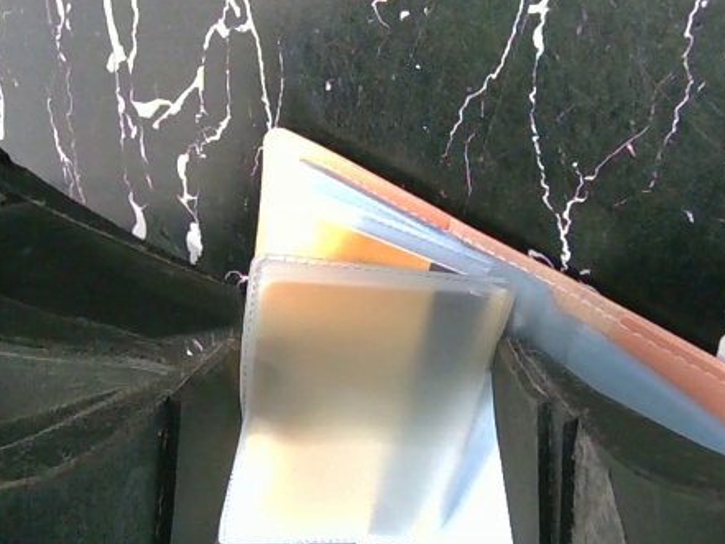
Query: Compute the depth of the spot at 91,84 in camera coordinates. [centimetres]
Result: It's 23.6 centimetres away.
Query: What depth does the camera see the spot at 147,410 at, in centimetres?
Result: Approximately 9.9 centimetres.
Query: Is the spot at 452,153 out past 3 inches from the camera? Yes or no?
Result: yes
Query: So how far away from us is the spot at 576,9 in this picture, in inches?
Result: Estimated at 4.6 inches.
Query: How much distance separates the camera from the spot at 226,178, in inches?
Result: 8.0 inches from the camera.
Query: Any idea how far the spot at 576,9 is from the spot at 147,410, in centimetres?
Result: Looks like 10.2 centimetres.
